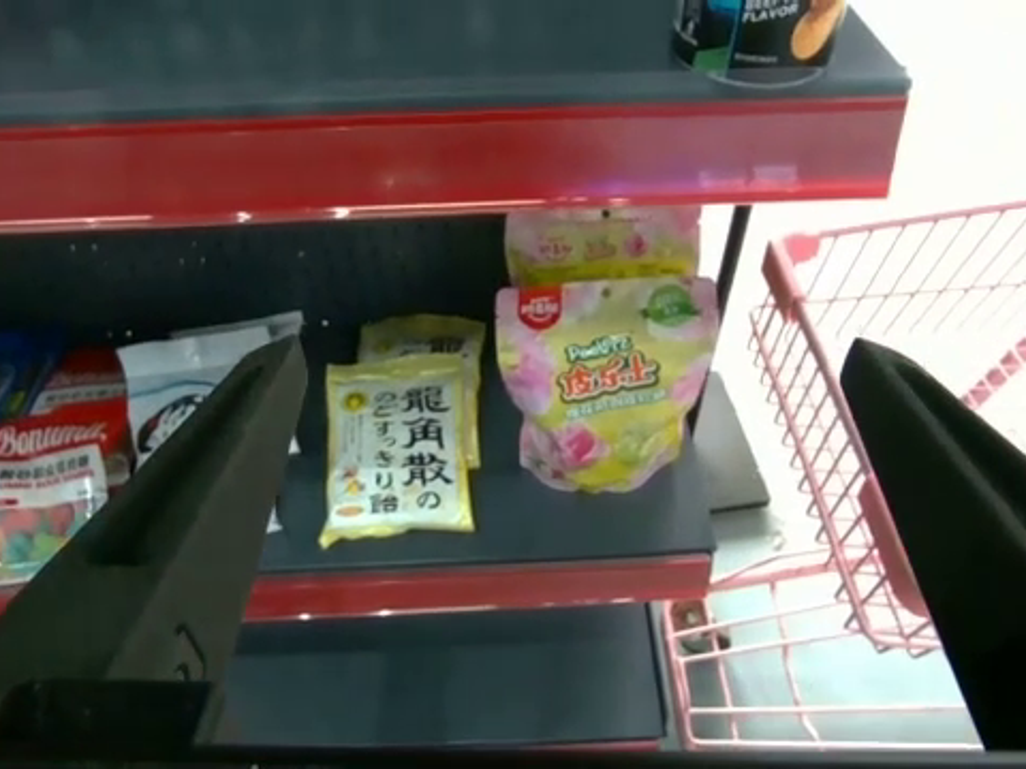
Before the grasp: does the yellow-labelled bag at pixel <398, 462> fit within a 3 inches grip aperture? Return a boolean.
false
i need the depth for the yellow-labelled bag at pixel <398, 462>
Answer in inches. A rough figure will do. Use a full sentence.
Relative to the camera, the yellow-labelled bag at pixel <398, 462> sits at a depth of 25 inches.
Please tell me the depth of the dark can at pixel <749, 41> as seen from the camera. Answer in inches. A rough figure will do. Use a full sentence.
The distance from the camera to the dark can at pixel <749, 41> is 10 inches.
